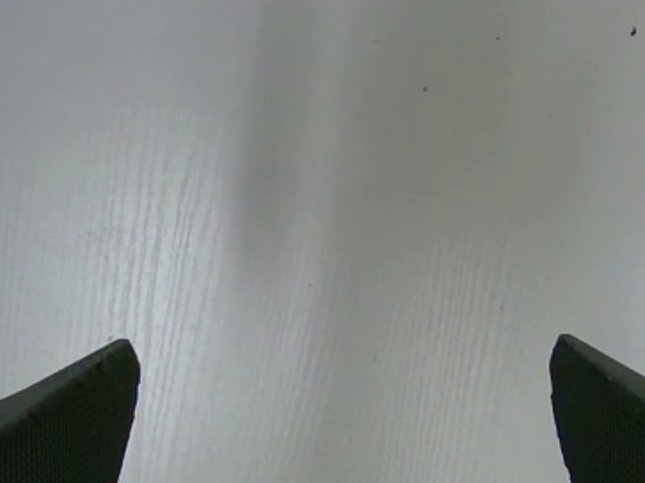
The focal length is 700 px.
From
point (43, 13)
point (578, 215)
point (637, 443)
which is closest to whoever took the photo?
point (637, 443)

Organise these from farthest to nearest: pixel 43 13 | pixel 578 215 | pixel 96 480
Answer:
pixel 578 215, pixel 43 13, pixel 96 480

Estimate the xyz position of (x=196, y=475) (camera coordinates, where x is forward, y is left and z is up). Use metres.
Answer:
(0.327, 0.059, -0.110)

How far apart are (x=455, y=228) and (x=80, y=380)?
0.228 meters

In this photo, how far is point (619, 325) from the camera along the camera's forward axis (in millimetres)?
332

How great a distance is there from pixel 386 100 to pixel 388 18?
0.115 ft

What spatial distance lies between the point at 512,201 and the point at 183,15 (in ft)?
0.550

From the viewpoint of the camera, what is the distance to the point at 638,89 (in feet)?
1.045

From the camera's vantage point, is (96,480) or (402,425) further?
(402,425)

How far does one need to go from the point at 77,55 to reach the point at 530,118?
20.1 cm

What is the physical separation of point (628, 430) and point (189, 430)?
25.2 cm

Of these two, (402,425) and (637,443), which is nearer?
(637,443)

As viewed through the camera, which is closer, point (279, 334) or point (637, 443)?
point (637, 443)

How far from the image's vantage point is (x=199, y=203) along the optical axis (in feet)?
1.022

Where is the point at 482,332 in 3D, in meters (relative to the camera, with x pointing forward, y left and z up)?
(0.328, -0.076, -0.044)

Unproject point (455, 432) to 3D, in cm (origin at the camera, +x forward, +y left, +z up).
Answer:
(33.3, -6.5, -9.3)

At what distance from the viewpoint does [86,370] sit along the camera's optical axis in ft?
0.406

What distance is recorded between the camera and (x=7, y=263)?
309mm

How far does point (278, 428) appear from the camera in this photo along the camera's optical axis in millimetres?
327

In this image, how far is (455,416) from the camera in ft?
1.089

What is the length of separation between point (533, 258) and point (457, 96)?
0.274 ft

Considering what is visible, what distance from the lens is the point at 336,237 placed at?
317 mm

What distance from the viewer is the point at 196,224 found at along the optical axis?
312mm
